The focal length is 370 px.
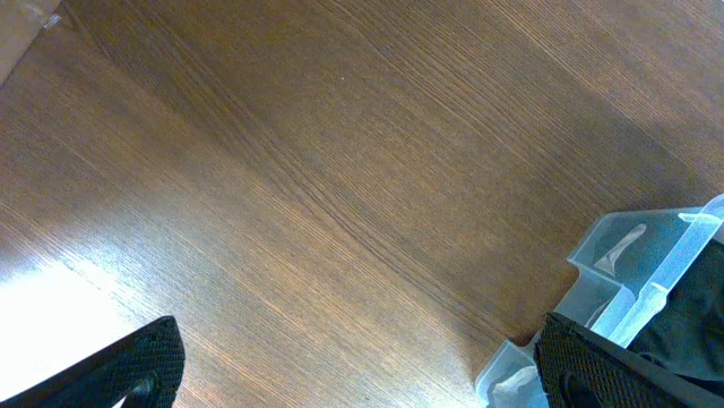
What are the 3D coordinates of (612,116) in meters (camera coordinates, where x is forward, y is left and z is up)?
(0.372, -0.255, 0.091)

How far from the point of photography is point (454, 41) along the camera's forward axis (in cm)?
37.0

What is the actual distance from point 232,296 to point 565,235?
0.351m

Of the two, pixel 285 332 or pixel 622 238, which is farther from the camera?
pixel 285 332

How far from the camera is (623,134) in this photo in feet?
1.223

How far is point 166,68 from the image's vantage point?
0.373m

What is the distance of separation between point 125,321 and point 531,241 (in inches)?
17.05

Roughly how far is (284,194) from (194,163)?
0.099 metres

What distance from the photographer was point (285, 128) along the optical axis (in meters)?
0.374

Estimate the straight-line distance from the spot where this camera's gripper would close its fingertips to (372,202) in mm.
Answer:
284

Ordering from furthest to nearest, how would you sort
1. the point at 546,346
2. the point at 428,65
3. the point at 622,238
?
1. the point at 428,65
2. the point at 622,238
3. the point at 546,346

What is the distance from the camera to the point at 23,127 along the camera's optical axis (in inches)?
14.82

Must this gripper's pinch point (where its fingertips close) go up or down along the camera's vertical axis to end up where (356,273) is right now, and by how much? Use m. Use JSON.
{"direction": "down", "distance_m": 0.037}

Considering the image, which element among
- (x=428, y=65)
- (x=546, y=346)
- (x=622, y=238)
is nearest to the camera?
(x=546, y=346)

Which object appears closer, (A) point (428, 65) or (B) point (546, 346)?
(B) point (546, 346)

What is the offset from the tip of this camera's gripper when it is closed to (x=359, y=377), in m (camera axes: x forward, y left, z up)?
(0.290, 0.003, -0.148)

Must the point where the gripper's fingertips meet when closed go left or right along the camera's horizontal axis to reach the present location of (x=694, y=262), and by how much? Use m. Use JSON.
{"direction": "right", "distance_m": 0.233}

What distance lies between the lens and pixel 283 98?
1.224ft

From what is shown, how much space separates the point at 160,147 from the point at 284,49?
0.163 m

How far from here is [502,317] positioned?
38.1cm

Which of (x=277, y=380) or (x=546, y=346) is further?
(x=277, y=380)

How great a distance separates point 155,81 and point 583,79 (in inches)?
17.20

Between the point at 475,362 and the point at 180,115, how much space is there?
39.9 cm

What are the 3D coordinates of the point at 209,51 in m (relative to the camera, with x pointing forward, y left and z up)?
(0.372, 0.156, 0.156)

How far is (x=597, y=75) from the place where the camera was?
371mm

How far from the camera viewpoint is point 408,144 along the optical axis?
0.374m

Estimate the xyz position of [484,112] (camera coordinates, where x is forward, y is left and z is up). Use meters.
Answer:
(0.373, -0.124, 0.094)
